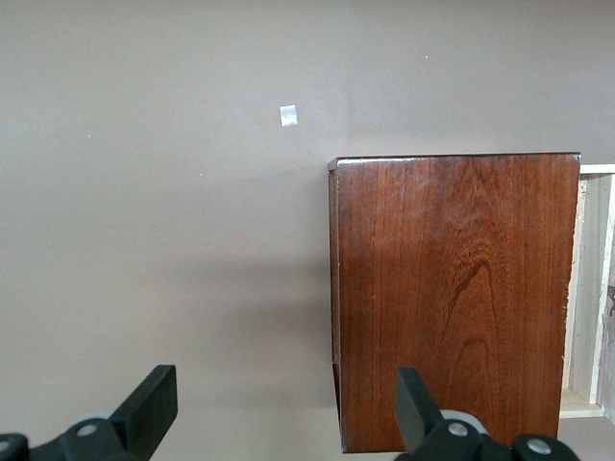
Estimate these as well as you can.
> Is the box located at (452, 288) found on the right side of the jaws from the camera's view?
Yes
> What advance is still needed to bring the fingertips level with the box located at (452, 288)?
9.5in
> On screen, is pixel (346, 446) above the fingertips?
No
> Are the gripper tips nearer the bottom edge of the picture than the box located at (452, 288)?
Yes
